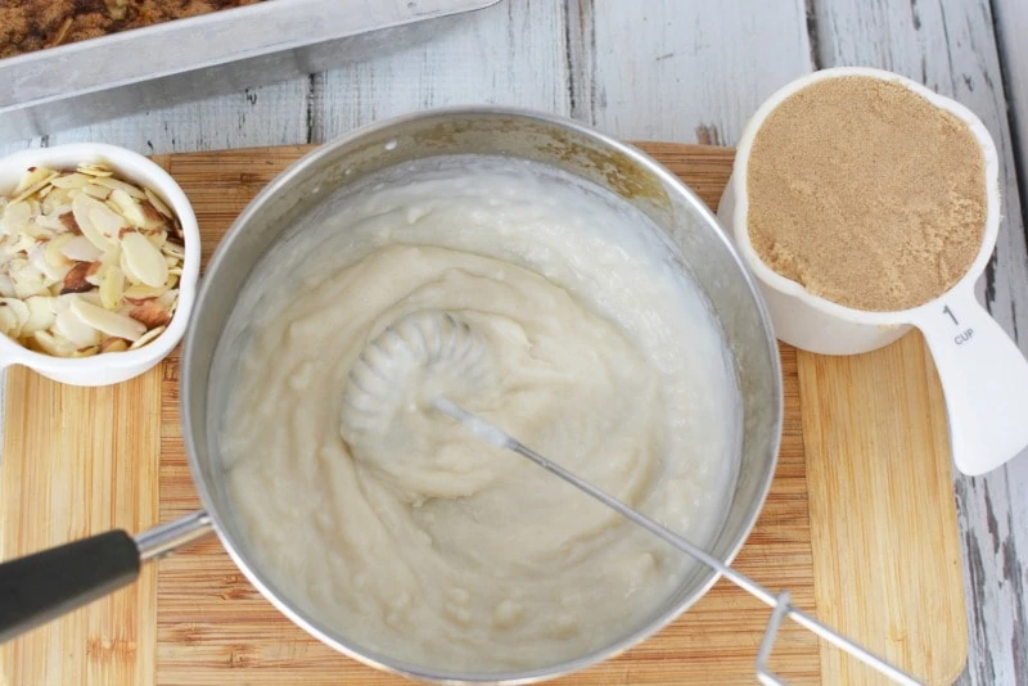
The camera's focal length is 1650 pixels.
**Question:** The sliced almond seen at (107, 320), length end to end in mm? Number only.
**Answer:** 23

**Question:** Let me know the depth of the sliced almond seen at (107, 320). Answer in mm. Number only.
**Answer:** 499

